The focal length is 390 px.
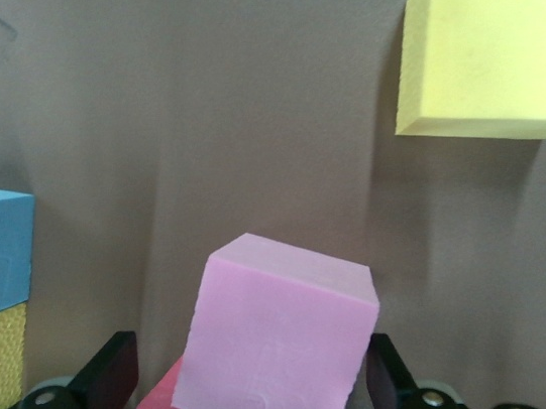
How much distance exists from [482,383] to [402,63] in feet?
0.50

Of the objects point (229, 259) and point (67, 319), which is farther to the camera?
point (67, 319)

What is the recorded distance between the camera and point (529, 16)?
111 mm

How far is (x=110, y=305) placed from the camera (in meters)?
0.21

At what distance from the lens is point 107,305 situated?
21.1 centimetres

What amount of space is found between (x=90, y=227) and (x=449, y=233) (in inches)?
7.12

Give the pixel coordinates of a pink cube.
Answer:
(275,349)

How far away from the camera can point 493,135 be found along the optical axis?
0.525 feet

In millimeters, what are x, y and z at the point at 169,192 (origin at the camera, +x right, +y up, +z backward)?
(-53, 6, -199)

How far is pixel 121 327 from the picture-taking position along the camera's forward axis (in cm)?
21.1

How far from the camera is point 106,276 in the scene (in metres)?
0.21

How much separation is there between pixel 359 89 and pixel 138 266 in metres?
0.14

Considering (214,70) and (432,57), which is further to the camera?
(214,70)

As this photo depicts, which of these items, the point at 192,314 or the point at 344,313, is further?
the point at 192,314

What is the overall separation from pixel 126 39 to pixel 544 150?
20.2cm

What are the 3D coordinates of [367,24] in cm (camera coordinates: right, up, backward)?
(4.3, 8.1, -17.6)

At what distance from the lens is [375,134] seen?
179 millimetres

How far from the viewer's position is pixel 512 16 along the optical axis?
0.11 meters
